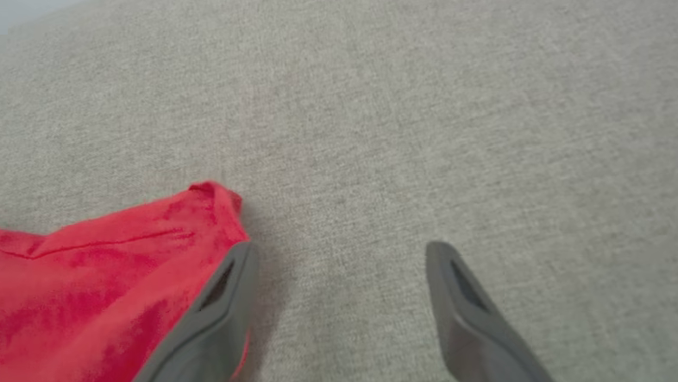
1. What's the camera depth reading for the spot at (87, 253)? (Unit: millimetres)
162 millimeters
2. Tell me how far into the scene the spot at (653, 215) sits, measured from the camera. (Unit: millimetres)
136 millimeters
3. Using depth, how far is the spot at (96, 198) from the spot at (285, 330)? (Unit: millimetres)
111 millimeters
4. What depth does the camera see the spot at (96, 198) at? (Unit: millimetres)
185 millimeters
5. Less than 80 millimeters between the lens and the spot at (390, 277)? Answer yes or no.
No
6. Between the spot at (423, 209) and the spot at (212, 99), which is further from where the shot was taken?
The spot at (212, 99)
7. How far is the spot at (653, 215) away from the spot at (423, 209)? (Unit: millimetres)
74 millimeters
